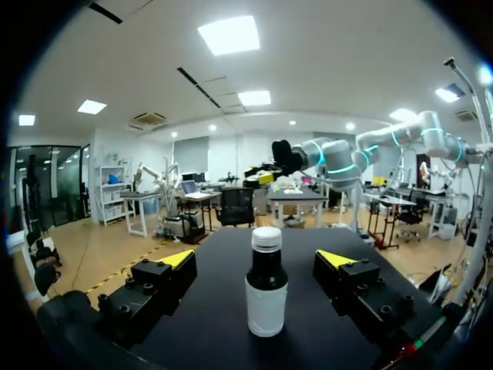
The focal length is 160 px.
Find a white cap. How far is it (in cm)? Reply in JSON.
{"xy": [266, 238], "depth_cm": 19.1}
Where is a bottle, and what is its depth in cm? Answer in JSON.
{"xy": [266, 280], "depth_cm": 18.6}
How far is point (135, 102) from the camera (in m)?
1.833
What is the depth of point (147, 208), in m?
3.386
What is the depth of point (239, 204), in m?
1.972
